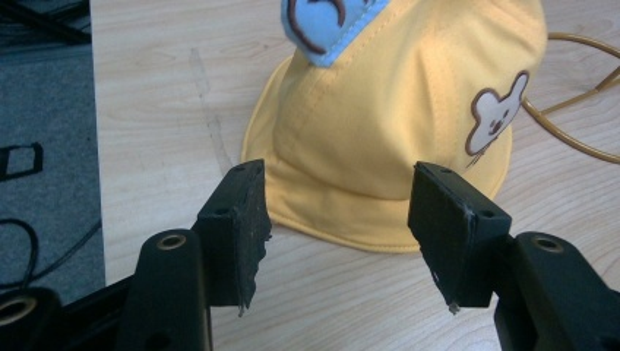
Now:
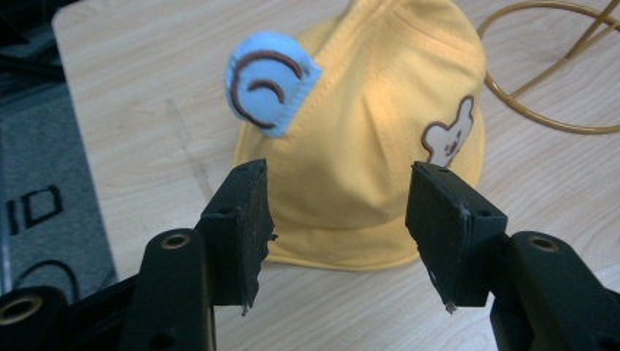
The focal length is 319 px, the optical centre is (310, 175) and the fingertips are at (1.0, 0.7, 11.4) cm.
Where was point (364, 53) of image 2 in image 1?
[429, 2]
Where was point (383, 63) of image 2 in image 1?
[444, 22]
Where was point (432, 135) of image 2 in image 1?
[483, 102]
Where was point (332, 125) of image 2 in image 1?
[387, 61]
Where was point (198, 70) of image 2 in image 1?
[230, 28]
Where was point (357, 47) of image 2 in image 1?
out of view
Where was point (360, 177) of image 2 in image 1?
[402, 131]
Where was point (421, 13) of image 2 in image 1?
out of view
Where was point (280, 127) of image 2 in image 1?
[330, 56]
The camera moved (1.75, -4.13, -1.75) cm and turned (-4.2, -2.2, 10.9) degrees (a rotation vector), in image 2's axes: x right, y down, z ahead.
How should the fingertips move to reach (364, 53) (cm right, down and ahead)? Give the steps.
In image 1: (429, 2)
Lens distortion: small
Corrected for the turn = (429, 2) rotated by (4.2, 2.2, -10.9) degrees = (410, -54)
Parallax in y = -54 - 53 = -107 px
Pixels from centre = -54 - 175 = -229 px
Depth = (focal length · move down - pixels from centre · move ahead) / parallax = (319 · (-4.13) - (-229) · (-1.75)) / (-107) = (-1317.47 - 400.75) / (-107) = -1718.22 / (-107) = 16.1 cm
Right of the camera = (x - centre x) · depth / focal length = (364 - 310) · 16.1 / 319 = 2.7 cm
Down from the camera = (y - centre y) · depth / focal length = (53 - 175) · 16.1 / 319 = -6.2 cm
From the fingertips = (right, down, depth) - fingertips = (2.7, -6.2, 16.1) - (1.0, 0.7, 11.4) = (1.7, -6.9, 4.7) cm
Between the fingers? no
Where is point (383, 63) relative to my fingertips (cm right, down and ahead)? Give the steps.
In image 1: (444, 22)
Lens distortion: small
Corrected for the turn = (444, 22) rotated by (4.2, 2.2, -10.9) degrees = (429, -36)
Parallax in y = -36 - 63 = -99 px
Pixels from centre = -36 - 175 = -211 px
Depth = (focal length · move down - pixels from centre · move ahead) / parallax = (319 · (-4.13) - (-211) · (-1.75)) / (-99) = (-1317.47 - 369.25) / (-99) = -1686.72 / (-99) = 17.0 cm
Right of the camera = (x - centre x) · depth / focal length = (383 - 310) · 17.0 / 319 = 3.9 cm
Down from the camera = (y - centre y) · depth / focal length = (63 - 175) · 17.0 / 319 = -6.0 cm
From the fingertips = (right, down, depth) - fingertips = (3.9, -6.0, 17.0) - (1.0, 0.7, 11.4) = (2.9, -6.7, 5.6) cm
Between the fingers? no
